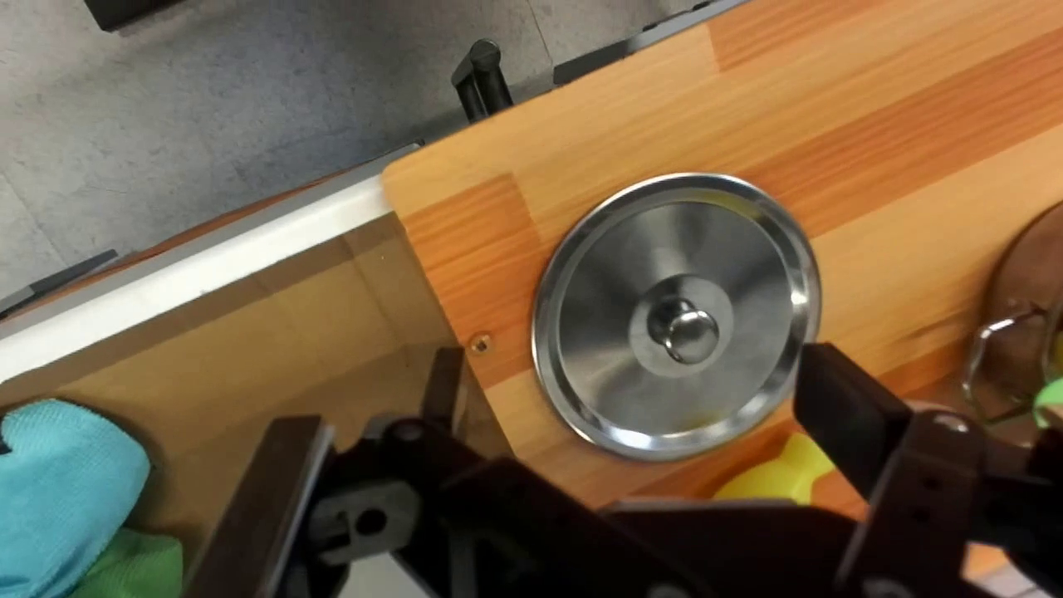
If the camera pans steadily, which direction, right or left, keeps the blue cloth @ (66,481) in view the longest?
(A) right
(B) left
B
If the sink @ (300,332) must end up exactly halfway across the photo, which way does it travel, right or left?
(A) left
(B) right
B
